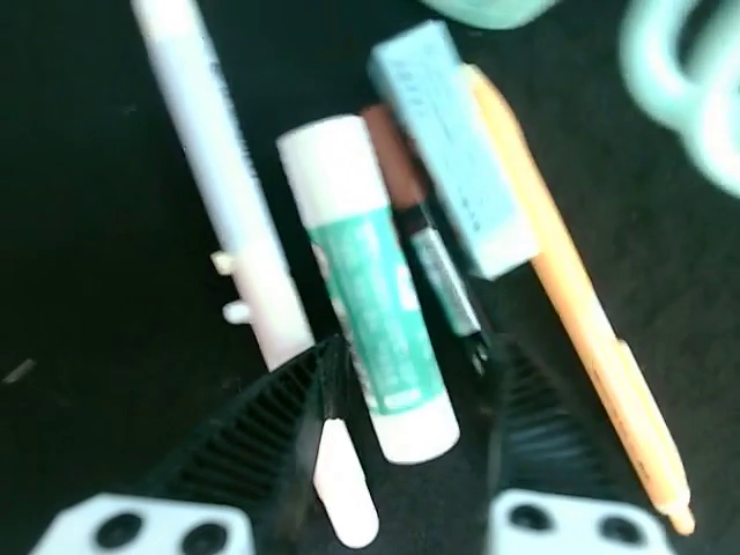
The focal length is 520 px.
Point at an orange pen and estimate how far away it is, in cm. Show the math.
Location: (577, 334)
Endpoints: (463, 70), (692, 531)
Size in pixels = sqrt((692 - 463)^2 + (531 - 70)^2) = 515 px
Actual size: about 16.2 cm
Distance = focal length * actual size / size in pixels = 520 * 16.2 / 515 = 16.4 cm
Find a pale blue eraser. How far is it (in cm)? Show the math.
Location: (457, 149)
Endpoints: (399, 34), (515, 266)
Size in pixels = sqrt((515 - 399)^2 + (266 - 34)^2) = 259 px
Actual size: about 6.8 cm
Distance = focal length * actual size / size in pixels = 520 * 6.8 / 259 = 13.7 cm
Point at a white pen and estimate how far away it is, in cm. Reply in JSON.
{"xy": [220, 174], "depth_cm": 13.6}
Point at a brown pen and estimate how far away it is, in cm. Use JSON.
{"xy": [399, 174], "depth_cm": 14.4}
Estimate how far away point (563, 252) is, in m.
0.15
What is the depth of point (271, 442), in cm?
9.8
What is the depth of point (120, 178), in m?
0.14
